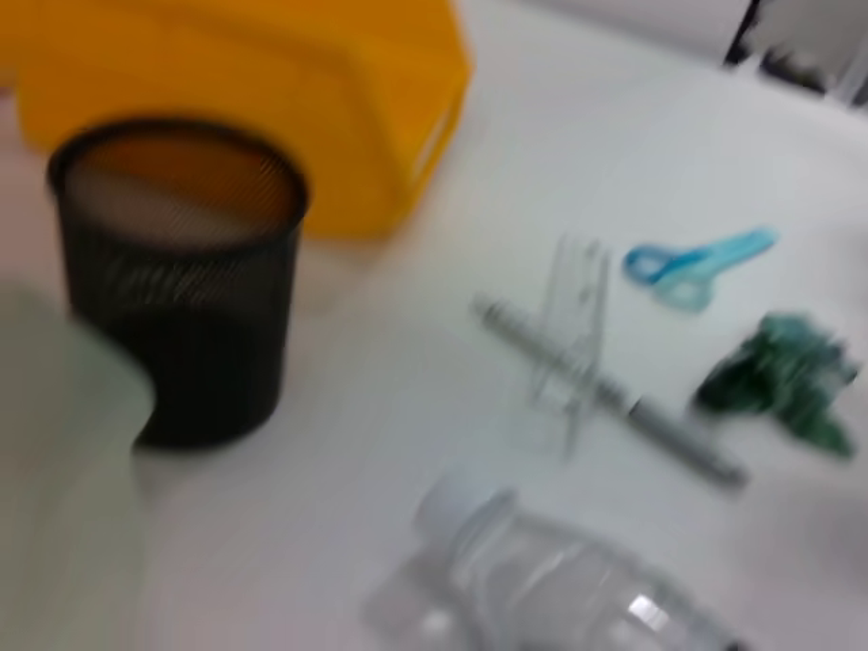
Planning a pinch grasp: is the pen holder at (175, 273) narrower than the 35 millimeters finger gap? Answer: no
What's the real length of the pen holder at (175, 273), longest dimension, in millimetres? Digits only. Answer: 121
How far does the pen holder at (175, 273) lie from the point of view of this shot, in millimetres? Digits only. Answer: 256
